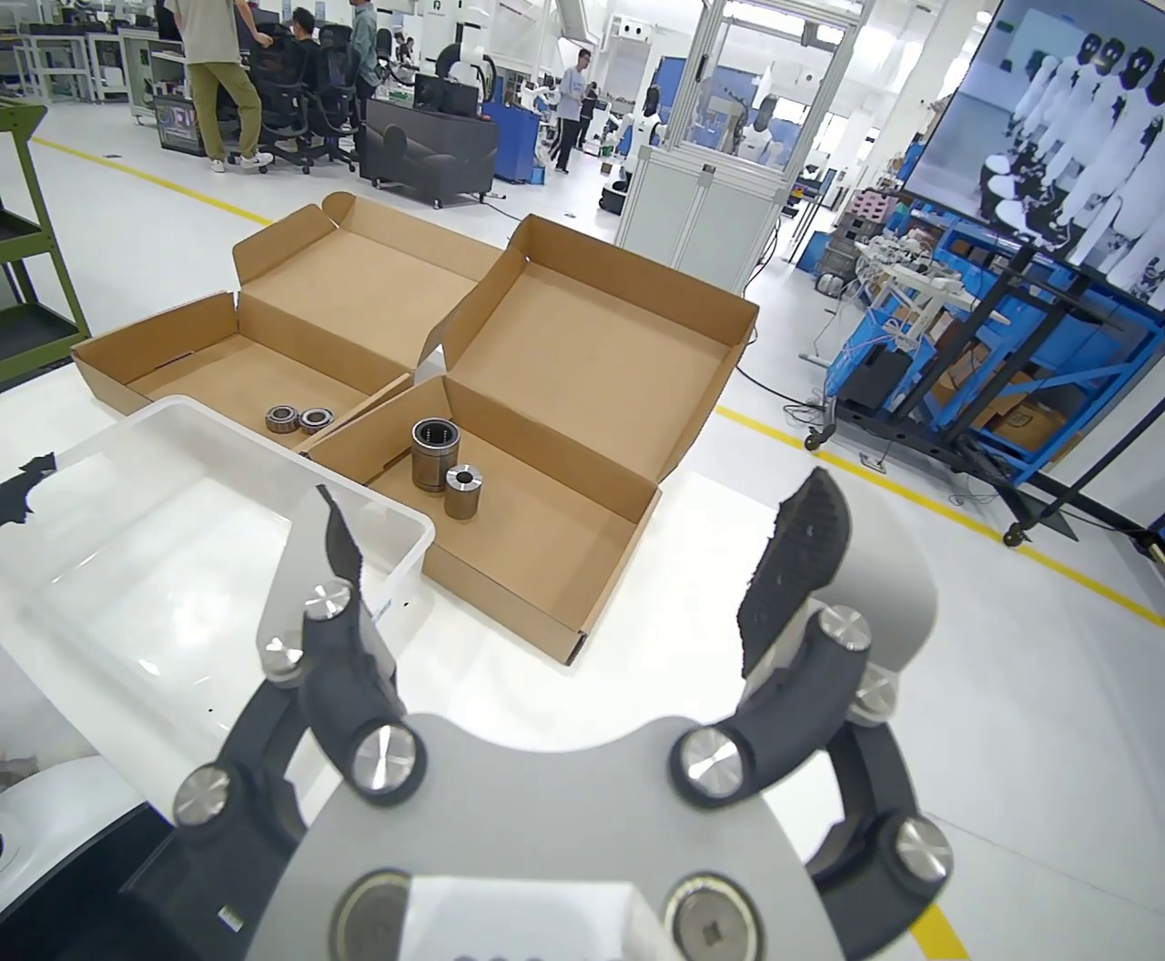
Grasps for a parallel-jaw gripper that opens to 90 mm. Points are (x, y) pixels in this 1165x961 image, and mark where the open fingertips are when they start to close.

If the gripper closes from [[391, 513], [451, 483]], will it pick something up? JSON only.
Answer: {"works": false, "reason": "finger_hits_object"}

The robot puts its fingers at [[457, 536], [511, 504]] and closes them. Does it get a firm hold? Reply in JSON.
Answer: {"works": false, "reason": "misses"}

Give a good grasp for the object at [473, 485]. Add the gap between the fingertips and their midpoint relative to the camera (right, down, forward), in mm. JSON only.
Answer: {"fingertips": [[441, 518], [487, 480]], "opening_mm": 73, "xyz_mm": [-116, 40, 477]}

